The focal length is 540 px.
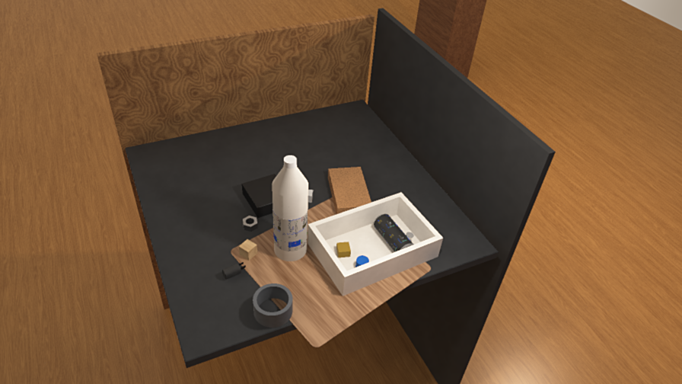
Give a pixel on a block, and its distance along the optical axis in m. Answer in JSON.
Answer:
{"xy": [343, 249], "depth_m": 1.435}

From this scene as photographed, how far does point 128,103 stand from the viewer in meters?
1.652

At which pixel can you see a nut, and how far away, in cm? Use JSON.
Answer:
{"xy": [250, 226], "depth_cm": 148.7}

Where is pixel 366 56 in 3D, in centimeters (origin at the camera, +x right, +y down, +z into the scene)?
(9.2, -48.7, 193.2)

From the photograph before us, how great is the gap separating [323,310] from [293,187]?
0.314m

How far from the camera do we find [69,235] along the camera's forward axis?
260.7 cm

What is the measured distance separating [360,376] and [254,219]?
0.971 metres

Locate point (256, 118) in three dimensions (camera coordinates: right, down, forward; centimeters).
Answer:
(-30.0, -26.0, 189.5)

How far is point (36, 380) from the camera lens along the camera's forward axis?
204.9 centimetres

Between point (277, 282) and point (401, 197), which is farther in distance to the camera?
point (401, 197)

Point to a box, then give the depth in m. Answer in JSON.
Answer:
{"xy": [348, 188], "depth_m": 1.602}

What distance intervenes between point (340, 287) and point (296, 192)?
0.272m

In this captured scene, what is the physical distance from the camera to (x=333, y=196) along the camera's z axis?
1.609 metres

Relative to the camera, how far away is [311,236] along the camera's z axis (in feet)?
4.696

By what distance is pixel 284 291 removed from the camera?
4.265 ft

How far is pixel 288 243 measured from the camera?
1.379 meters

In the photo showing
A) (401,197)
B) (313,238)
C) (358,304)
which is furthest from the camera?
(401,197)

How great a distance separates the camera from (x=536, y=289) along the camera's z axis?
2534 mm

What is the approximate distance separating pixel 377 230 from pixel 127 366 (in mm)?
1254
